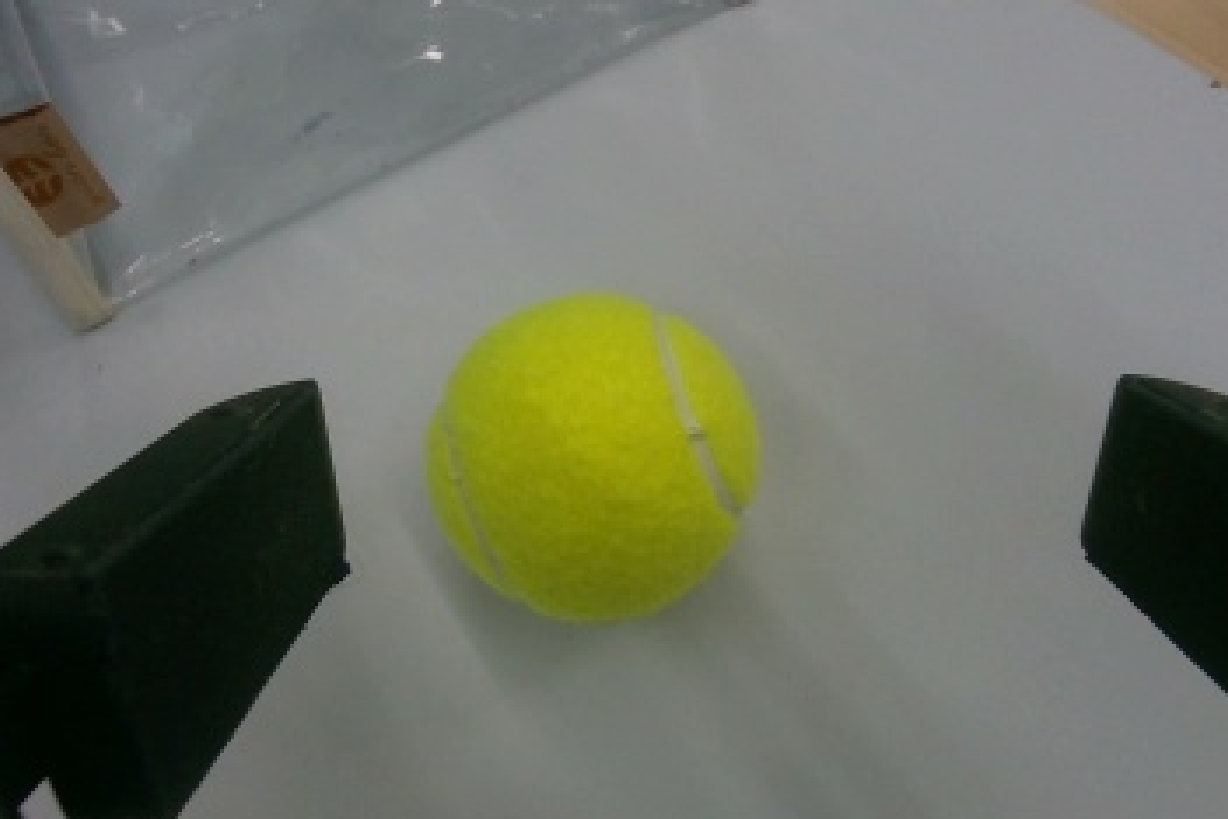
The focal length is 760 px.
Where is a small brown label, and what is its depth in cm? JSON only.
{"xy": [43, 169], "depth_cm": 18.7}
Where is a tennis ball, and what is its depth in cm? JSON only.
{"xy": [596, 456], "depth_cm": 13.0}
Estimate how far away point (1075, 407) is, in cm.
20.1
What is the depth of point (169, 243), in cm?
23.0
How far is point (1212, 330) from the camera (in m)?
0.211
